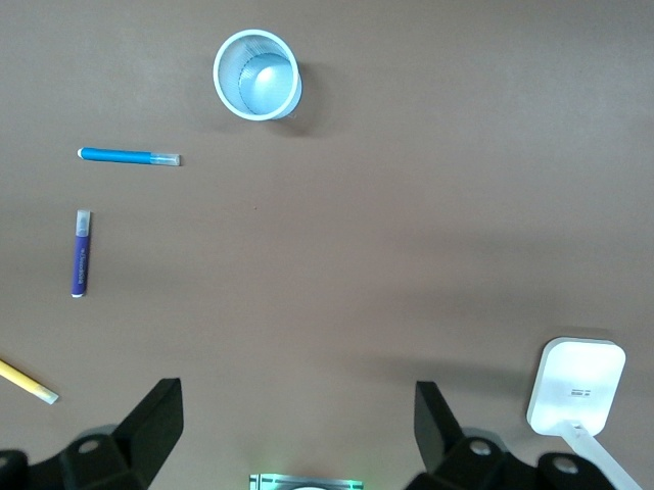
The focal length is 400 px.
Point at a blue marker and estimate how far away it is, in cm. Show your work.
Location: (87, 153)
Endpoints: (78, 153), (178, 161)
Apparent size = √((178 - 78)² + (161 - 153)²) = 100 px
Real size ≈ 13.3 cm
Distance from the camera = focal length · real size / apparent size = 400 · 13.3 / 100 = 53.2 cm
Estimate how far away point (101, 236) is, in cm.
56.2
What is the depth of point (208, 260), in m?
0.57
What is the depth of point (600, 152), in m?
0.52
